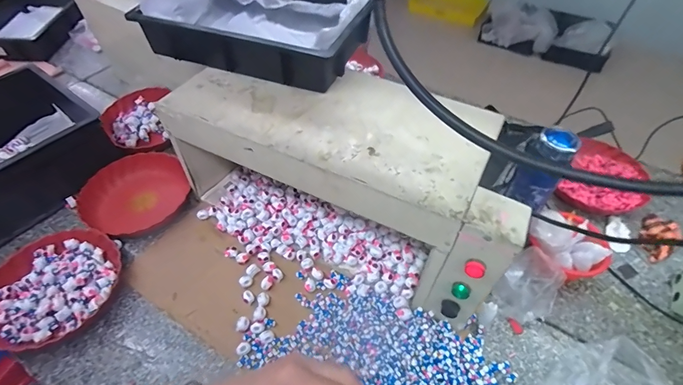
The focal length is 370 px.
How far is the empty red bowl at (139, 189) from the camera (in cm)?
91.7
